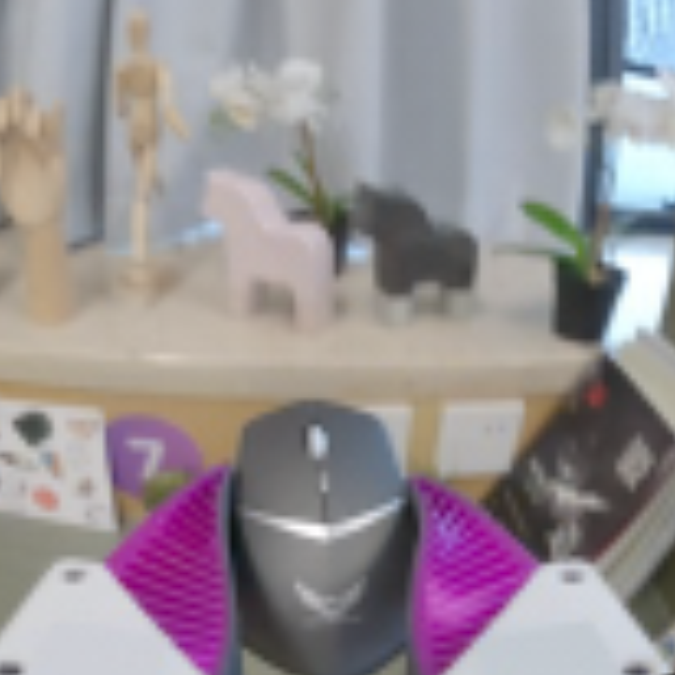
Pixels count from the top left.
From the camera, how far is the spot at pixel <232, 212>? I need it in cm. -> 57.9 centimetres
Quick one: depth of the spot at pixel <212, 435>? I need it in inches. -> 22.5 inches
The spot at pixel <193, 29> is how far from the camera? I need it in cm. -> 75.6 centimetres
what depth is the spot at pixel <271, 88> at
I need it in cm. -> 58.8 centimetres
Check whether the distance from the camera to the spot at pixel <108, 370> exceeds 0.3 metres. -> yes
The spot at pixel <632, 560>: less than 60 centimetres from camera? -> yes
